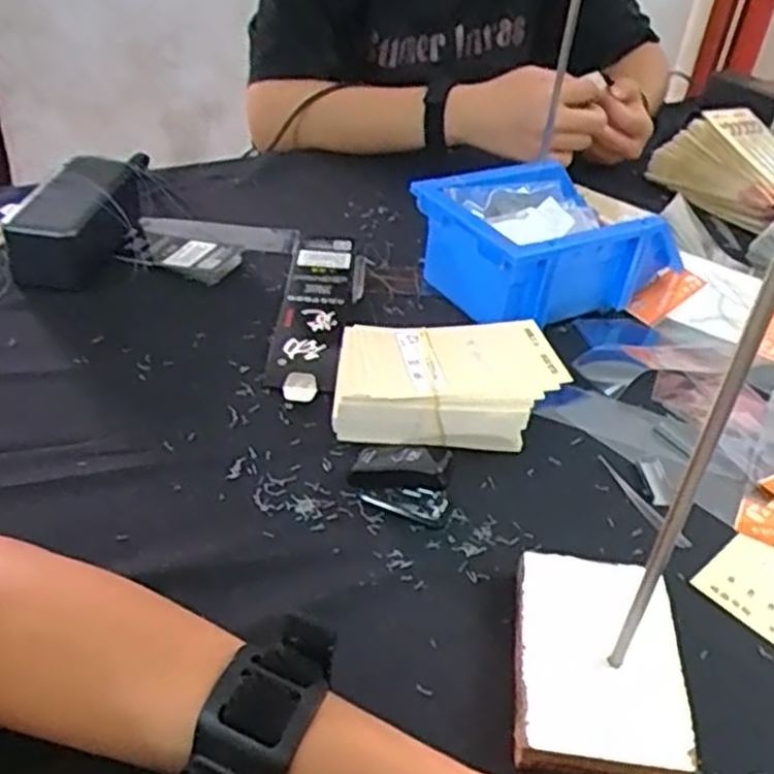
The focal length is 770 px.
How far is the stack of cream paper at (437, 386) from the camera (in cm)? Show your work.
Opposite edges: (338, 365), (573, 379)
Actual size ≈ 14.4 cm
Size in pixels = √((573 - 338)² + (379 - 365)²) = 235 px
Distance = focal length × actual size / size in pixels = 770 × 14.4 / 235 = 47.2 cm
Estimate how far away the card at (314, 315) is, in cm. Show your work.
Opposite edges: (318, 238), (279, 390)
Actual size ≈ 11.5 cm
Size in pixels = √((318 - 279)² + (390 - 238)²) = 157 px
Distance = focal length × actual size / size in pixels = 770 × 11.5 / 157 = 56.4 cm
